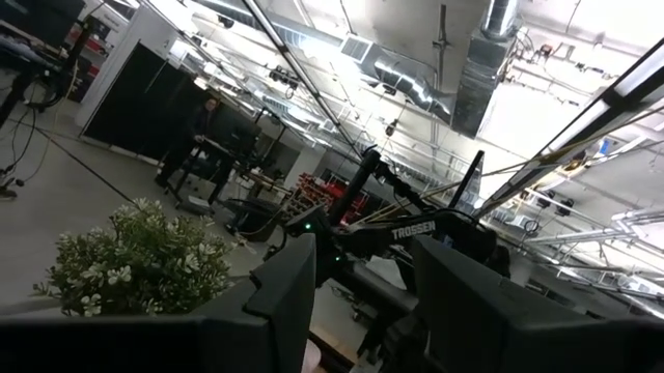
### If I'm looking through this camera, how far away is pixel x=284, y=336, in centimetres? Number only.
6.6

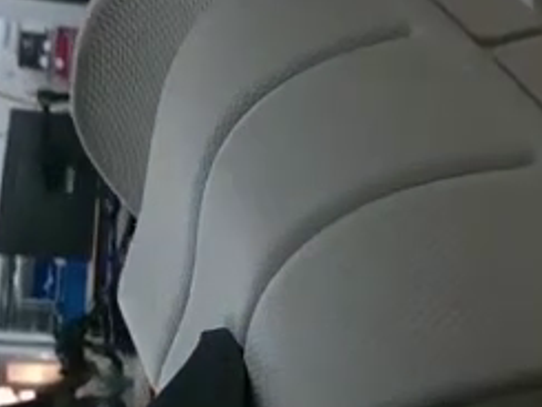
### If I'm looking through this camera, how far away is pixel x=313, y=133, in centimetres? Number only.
10.0

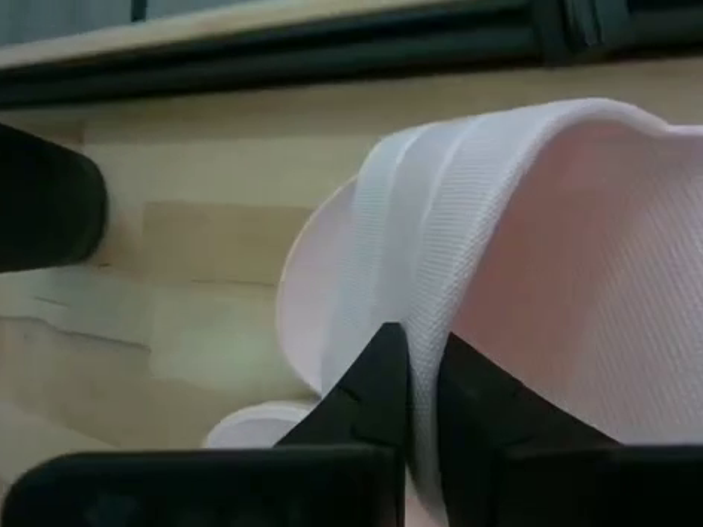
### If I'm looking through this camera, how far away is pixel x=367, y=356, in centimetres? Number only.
8.5

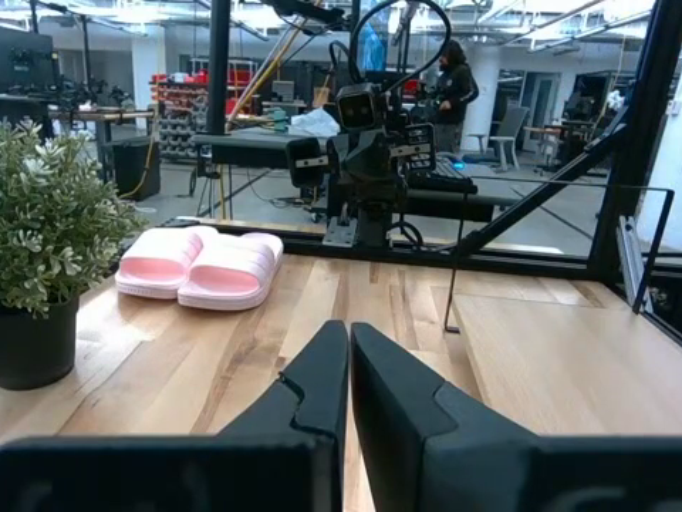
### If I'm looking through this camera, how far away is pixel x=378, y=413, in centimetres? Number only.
7.8

